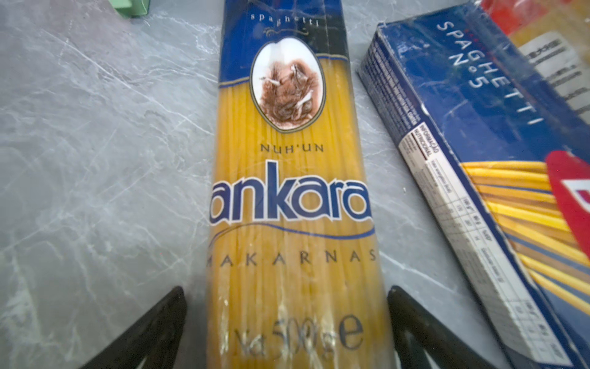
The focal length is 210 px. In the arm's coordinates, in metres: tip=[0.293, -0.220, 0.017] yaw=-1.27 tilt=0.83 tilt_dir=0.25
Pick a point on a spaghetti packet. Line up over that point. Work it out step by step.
Spaghetti packet: at (298, 306)
Spot straight below the gripper: (285, 300)
Error right in the image ≈ 0.003 m
Error up in the image ≈ 0.001 m
Image right, in the arm's axes = (cos(yaw), sin(yaw)) = (cos(-1.27), sin(-1.27)) = (0.296, -0.955)
Image up, in the arm's axes = (-sin(yaw), cos(yaw)) = (0.955, 0.296)
Move = error right · image right + error up · image up = 0.003 · (0.296, -0.955) + 0.001 · (0.955, 0.296) = (0.002, -0.003) m
Target = tip + move = (0.293, -0.220) + (0.002, -0.003) = (0.295, -0.223) m
Length of the move = √(0.002² + (-0.003)²) = 0.004 m
Lined up before moving (within 0.02 m)? 0.004 < 0.02, so yes
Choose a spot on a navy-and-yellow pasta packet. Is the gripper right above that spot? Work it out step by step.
Navy-and-yellow pasta packet: at (490, 137)
Spot straight below the gripper: (285, 300)
Error right in the image ≈ 0.086 m
Error up in the image ≈ 0.060 m
Image right, in the arm's axes = (cos(yaw), sin(yaw)) = (cos(-1.27), sin(-1.27)) = (0.296, -0.955)
Image up, in the arm's axes = (-sin(yaw), cos(yaw)) = (0.955, 0.296)
Move = error right · image right + error up · image up = 0.086 · (0.296, -0.955) + 0.060 · (0.955, 0.296) = (0.083, -0.064) m
Target = tip + move = (0.293, -0.220) + (0.083, -0.064) = (0.376, -0.284) m
Length of the move = √(0.083² + (-0.064)²) = 0.105 m
Lined up (within 0.02 m)? 0.105 ≥ 0.02, so no
